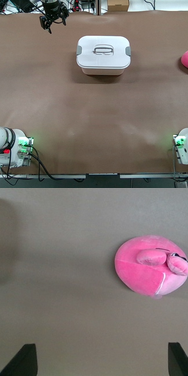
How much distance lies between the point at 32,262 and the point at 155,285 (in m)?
0.37

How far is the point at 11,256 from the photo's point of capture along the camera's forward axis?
678 mm

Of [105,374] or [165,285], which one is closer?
[165,285]

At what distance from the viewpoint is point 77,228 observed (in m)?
0.63

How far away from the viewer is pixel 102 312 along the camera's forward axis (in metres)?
0.68

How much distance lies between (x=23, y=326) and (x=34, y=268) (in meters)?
0.18

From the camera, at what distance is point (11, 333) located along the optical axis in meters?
0.74

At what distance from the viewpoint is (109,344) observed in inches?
27.55

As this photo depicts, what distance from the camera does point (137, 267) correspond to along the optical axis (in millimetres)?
510

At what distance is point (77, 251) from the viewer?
64.7cm

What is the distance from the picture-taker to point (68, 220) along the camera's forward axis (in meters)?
0.63

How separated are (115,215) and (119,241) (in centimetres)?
7.3

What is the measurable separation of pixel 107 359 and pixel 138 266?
0.35 m

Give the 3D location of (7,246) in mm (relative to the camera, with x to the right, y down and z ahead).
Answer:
(-250, -104, 672)

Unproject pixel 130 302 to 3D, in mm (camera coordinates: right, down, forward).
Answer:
(107, 59, 660)

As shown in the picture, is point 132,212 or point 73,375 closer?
point 132,212

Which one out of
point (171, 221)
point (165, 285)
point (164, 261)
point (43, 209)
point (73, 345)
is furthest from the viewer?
point (73, 345)

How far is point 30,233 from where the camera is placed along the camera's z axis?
2.144 feet

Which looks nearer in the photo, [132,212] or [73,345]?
[132,212]

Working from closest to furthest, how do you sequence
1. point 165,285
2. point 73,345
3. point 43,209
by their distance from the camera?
point 165,285
point 43,209
point 73,345

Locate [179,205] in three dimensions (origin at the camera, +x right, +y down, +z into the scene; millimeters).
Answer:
(235, -210, 579)

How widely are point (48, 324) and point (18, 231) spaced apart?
0.954 ft

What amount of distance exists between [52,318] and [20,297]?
11.3 cm
